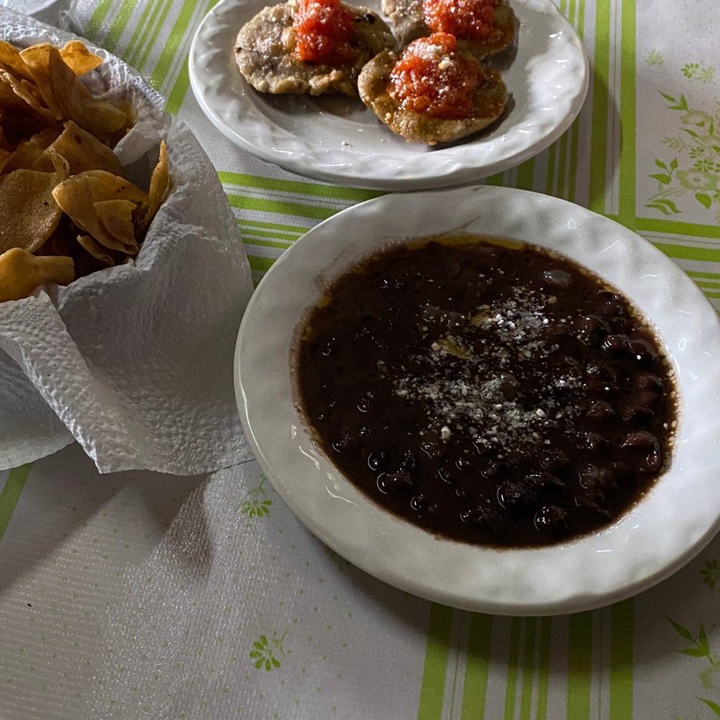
width of the dark bean broth in scene - 15.6 cm
the red salsa topping @ (437, 78)_width - 4.2 cm
the fried masa cake @ (432, 90) grasp width - 7.3 cm
d(the fried masa cake @ (432, 90), the golden fried chip @ (9, 278)) - 23.7 cm
